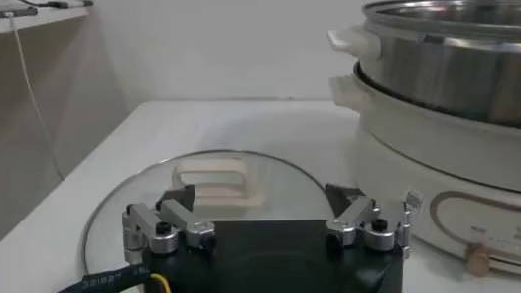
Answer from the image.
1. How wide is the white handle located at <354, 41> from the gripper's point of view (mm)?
Approximately 48 mm.
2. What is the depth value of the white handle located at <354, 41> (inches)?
I'd say 13 in.
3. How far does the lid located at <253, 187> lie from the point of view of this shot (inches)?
Approximately 15 in.
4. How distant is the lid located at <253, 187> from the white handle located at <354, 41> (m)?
Around 0.19 m, point to point.
